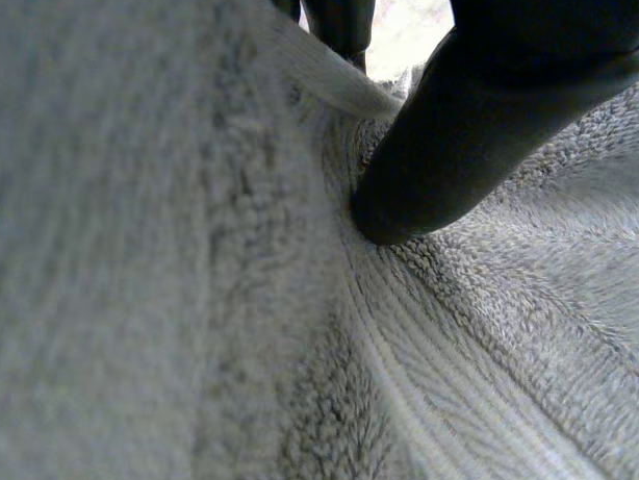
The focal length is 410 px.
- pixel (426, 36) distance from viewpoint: 74.1 centimeters
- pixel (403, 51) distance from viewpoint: 72.4 centimeters
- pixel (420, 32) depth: 73.4 centimeters
